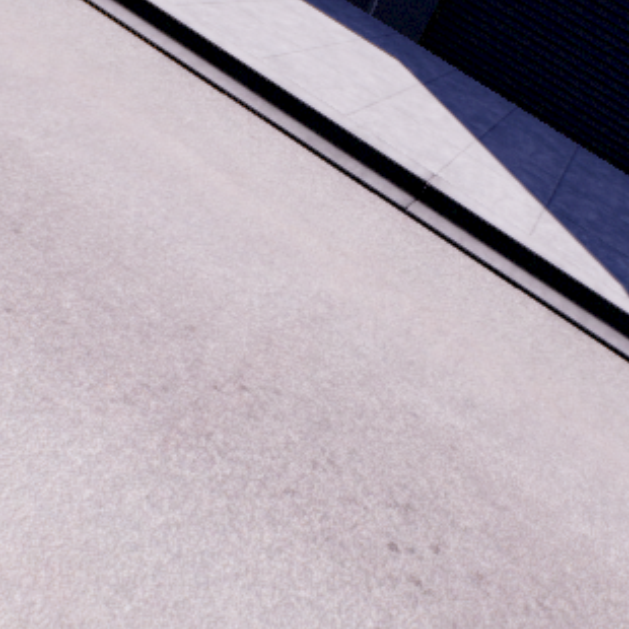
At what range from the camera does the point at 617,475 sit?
4.97 meters

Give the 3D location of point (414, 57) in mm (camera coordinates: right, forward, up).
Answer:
(1680, 10781, 4265)

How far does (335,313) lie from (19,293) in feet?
7.31

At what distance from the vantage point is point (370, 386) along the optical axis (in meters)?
4.56

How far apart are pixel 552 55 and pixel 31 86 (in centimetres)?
892

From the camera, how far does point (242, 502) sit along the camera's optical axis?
3.45 meters

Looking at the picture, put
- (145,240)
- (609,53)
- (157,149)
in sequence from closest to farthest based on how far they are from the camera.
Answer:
(145,240)
(157,149)
(609,53)

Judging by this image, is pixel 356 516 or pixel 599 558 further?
pixel 599 558

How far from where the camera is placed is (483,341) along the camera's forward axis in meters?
5.61

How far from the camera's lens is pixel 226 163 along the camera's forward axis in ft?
19.9

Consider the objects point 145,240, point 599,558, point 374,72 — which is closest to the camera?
point 599,558

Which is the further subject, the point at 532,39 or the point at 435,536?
the point at 532,39

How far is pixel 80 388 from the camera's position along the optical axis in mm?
3567

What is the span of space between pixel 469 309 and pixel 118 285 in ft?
10.4

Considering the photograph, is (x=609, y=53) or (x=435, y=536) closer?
(x=435, y=536)

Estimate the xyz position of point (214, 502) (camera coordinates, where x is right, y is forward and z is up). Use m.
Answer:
(-0.52, 3.38, -0.97)

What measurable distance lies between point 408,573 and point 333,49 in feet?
25.2

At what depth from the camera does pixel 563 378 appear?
5.70 metres

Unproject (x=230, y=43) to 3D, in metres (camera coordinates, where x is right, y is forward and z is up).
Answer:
(-0.97, 7.60, 3.14)

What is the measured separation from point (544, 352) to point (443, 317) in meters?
1.08

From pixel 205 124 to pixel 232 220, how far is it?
62.4 inches

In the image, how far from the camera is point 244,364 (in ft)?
13.8

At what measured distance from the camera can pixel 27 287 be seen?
3957 millimetres
